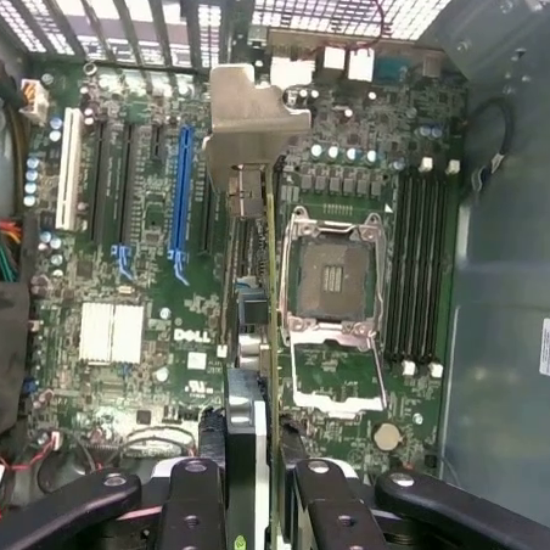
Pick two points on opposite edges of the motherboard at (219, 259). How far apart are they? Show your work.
True span ≈ 30.4 cm
Opposite edges: (39, 246), (450, 277)
Span in pixels = √((450 - 39)² + (277 - 246)²) = 412 px
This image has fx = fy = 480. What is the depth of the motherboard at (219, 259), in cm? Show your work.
Distance from the camera = focal length · true span / span in pixels = 480 · 30.4 / 412 = 35.4 cm
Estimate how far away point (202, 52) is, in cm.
32.2
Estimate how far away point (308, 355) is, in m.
0.357
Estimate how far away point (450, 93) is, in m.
0.358
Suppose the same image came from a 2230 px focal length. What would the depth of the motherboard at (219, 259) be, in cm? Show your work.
Distance from the camera = focal length · true span / span in pixels = 2230 · 30.4 / 412 = 164.5 cm
